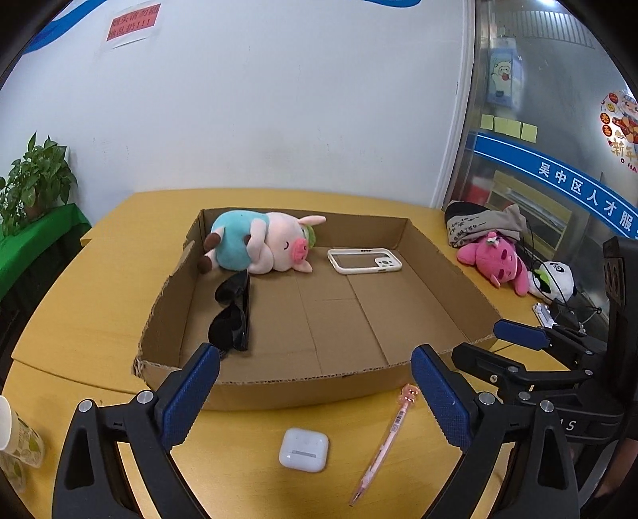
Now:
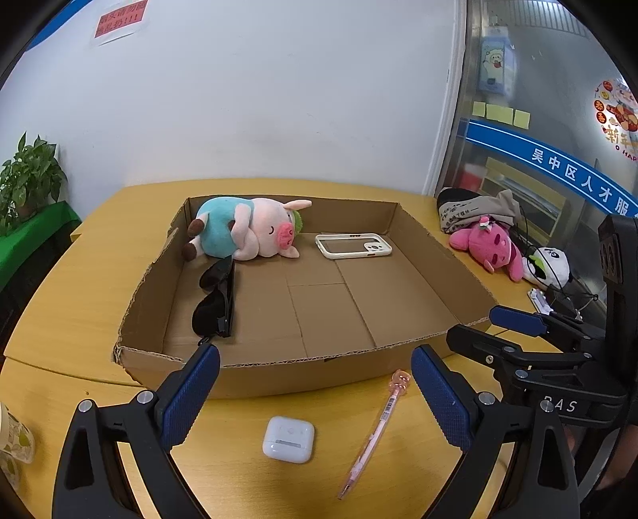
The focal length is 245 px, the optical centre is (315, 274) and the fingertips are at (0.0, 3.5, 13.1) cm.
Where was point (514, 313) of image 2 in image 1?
[518, 327]
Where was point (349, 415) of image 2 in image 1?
[361, 426]
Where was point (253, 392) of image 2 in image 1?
[268, 404]
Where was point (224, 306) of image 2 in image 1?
[240, 319]
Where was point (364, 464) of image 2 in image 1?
[375, 473]
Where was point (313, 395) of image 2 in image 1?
[327, 408]
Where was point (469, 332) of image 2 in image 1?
[475, 351]
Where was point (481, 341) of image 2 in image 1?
[486, 360]
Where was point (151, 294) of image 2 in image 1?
[168, 307]
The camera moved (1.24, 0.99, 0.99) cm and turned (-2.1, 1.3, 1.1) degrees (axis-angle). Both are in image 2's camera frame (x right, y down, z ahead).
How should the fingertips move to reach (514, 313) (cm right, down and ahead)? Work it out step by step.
Same point in image 1: (518, 327)
Lens distortion: too large to triangulate
Estimated depth ≈ 16.1 cm
Right of the camera ≈ 17.5 cm
Down from the camera ≈ 3.4 cm
From the fingertips = (right, down, depth) − fingertips = (17.5, 3.4, 16.1) − (0.0, 3.5, 13.1) = (17.5, -0.1, 3.0) cm
Between the fingers? no
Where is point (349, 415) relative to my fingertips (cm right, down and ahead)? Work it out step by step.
Same point in image 1: (361, 426)
Lens distortion: too large to triangulate
Estimated depth ≈ 22.2 cm
Right of the camera ≈ 3.4 cm
Down from the camera ≈ 14.4 cm
From the fingertips = (right, down, depth) − fingertips = (3.4, 14.4, 22.2) − (0.0, 3.5, 13.1) = (3.4, 10.9, 9.1) cm
Between the fingers? no
